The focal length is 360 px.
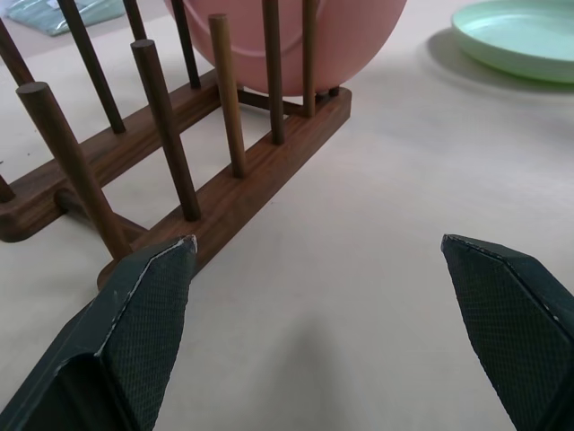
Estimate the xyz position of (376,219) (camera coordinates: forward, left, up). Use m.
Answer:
(0.194, -0.049, -0.001)

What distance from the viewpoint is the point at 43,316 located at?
6.10 inches

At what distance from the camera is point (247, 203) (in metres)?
0.18

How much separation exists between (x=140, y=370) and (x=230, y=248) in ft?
0.38

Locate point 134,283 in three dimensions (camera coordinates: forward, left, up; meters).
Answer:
(0.068, 0.030, -0.013)

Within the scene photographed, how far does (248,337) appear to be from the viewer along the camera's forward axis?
144 mm

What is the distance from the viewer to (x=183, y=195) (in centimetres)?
15.5

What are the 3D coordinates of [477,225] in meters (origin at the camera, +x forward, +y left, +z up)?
(0.186, -0.101, -0.005)

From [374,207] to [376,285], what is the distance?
55mm

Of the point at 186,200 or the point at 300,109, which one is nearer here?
the point at 186,200

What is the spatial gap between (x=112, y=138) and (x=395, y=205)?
185mm

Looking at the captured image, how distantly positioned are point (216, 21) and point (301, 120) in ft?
0.33

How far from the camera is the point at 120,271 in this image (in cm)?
7.3

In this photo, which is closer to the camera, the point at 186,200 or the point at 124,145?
the point at 186,200

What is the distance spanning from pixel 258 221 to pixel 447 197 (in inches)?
4.32

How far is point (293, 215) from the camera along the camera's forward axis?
0.653ft

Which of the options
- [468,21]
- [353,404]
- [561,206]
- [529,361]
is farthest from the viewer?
[468,21]

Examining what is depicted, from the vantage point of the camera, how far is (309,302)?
6.13 inches

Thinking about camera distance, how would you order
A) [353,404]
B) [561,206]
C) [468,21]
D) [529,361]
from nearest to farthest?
[529,361]
[353,404]
[561,206]
[468,21]

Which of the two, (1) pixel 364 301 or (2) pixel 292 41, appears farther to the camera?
(2) pixel 292 41

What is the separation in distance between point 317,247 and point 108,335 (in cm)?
13.1

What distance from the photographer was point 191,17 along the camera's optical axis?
238mm

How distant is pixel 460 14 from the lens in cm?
35.1
